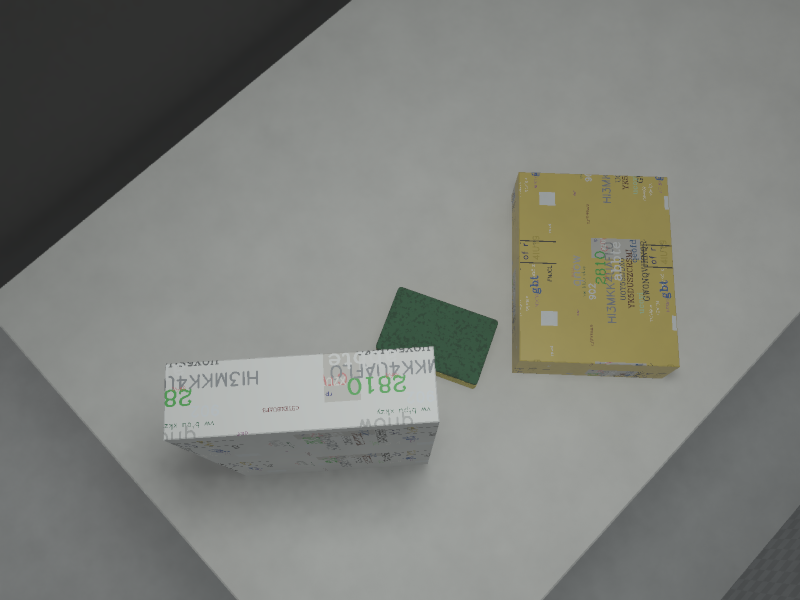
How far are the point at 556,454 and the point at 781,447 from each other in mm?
905

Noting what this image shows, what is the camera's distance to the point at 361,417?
1.770ft

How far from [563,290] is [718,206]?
24.1 centimetres

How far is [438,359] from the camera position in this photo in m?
0.826

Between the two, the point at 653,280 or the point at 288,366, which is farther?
the point at 653,280

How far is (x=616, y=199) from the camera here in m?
0.847

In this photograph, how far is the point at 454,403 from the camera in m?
0.842

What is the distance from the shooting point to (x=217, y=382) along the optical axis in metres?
0.548

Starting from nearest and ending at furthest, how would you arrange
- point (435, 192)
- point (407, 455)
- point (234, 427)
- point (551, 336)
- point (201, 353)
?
1. point (234, 427)
2. point (407, 455)
3. point (551, 336)
4. point (201, 353)
5. point (435, 192)

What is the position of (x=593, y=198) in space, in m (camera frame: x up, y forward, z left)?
(0.110, 0.847, -0.209)

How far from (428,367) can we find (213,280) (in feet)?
1.356

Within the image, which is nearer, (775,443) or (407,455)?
(407,455)

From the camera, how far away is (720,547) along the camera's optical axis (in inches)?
57.50

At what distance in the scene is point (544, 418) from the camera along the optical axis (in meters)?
0.837

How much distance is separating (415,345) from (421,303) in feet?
0.155

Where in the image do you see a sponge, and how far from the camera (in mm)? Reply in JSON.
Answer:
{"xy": [440, 329], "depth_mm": 836}

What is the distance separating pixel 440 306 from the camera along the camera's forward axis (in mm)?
844

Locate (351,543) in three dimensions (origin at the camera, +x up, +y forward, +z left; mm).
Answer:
(-249, 800, 50)
